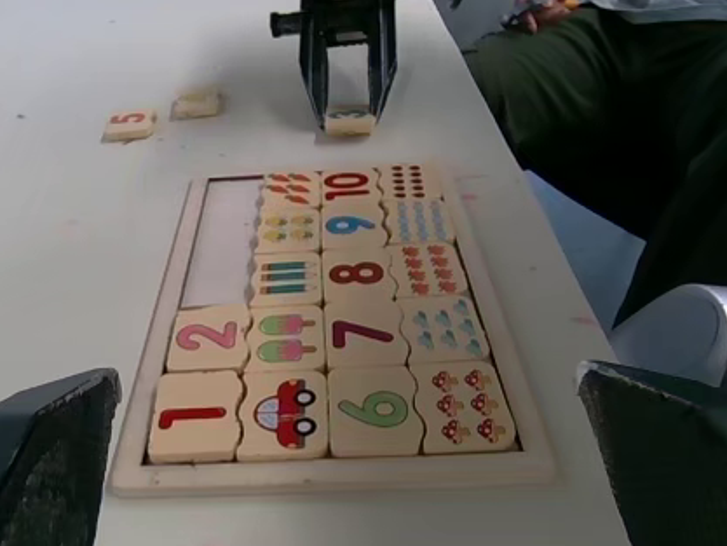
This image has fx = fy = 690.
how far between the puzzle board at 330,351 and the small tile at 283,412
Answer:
The distance of the puzzle board at 330,351 from the small tile at 283,412 is about 3.2 centimeters.
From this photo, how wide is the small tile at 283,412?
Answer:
To fit around the small tile at 283,412, the fingers should spread 2.7 centimeters.
